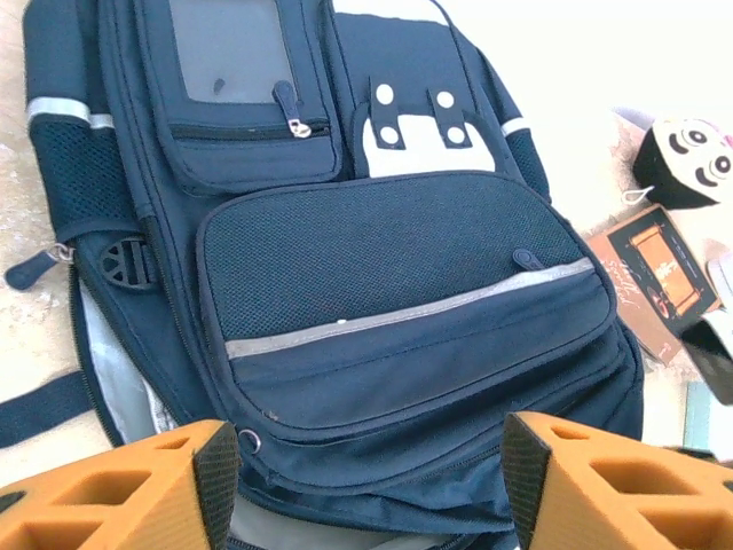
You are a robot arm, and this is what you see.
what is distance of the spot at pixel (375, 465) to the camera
roughly 22.5cm
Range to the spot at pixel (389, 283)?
roughly 25.4cm
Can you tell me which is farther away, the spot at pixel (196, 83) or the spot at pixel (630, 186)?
the spot at pixel (630, 186)
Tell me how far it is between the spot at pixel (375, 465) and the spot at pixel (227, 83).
roughly 24.9cm
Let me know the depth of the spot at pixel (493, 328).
roughly 25.8cm
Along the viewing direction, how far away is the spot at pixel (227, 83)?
roughly 29.1cm
